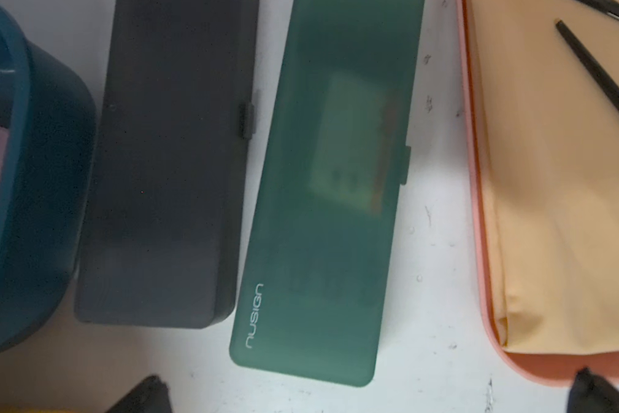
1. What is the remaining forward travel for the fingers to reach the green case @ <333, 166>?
The green case @ <333, 166>: 12 centimeters.
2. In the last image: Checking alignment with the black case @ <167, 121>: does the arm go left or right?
Confirmed: left.
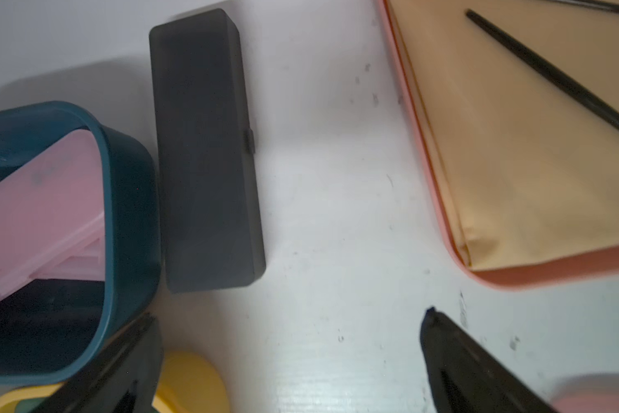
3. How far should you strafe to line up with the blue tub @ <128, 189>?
11 centimeters to the left, roughly.
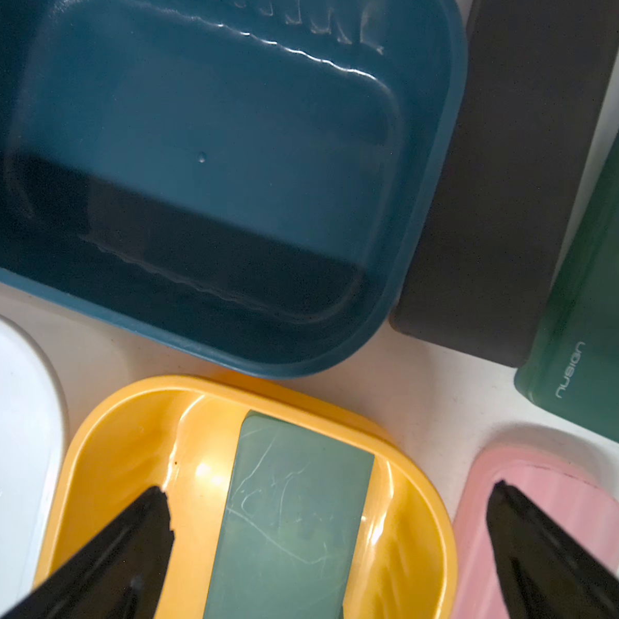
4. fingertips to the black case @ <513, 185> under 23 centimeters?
Yes.
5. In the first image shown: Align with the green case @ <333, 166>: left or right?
Going by the photo, left.
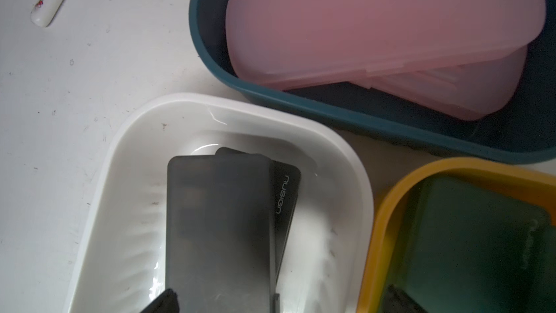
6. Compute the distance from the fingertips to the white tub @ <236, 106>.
Estimated at 10 centimeters.
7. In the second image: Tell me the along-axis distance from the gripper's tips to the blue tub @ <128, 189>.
9 centimeters in the pointing direction.
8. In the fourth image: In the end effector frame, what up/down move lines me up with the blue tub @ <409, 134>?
Target offset 5 centimeters up.
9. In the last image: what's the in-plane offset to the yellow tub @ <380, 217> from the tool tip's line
Move 5 centimeters to the right and 1 centimeter up.
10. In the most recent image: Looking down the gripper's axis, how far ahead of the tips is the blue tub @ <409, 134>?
I'd say 6 centimeters.
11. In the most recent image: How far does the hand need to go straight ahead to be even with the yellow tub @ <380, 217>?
Approximately 4 centimeters.
